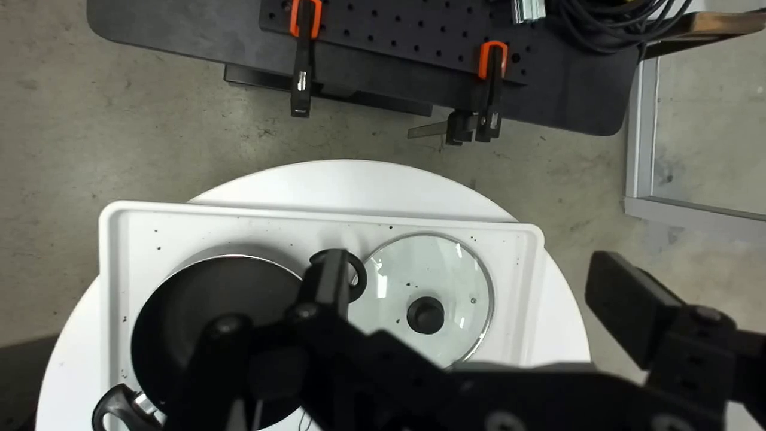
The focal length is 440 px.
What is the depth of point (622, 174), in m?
1.713
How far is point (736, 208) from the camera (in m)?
1.670
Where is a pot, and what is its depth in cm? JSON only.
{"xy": [237, 279], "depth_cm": 65.6}
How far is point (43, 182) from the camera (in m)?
1.335
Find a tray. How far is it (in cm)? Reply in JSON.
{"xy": [155, 234], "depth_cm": 64.1}
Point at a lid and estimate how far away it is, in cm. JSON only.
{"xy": [426, 300], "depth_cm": 69.7}
